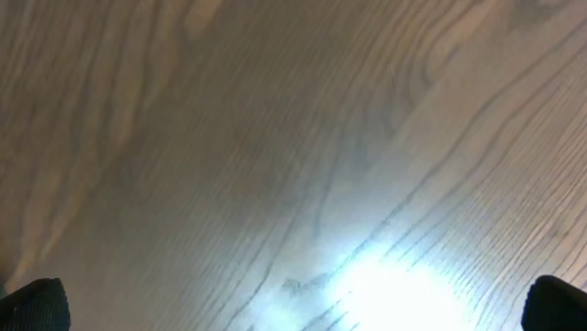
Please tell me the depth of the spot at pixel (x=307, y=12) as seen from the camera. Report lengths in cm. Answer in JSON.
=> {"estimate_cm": 33.8}
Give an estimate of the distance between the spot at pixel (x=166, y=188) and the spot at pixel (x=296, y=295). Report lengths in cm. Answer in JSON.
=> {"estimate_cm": 15.0}
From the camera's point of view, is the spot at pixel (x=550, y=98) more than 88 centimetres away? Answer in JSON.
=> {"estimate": false}
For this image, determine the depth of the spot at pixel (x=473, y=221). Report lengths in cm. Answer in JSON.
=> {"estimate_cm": 38.5}
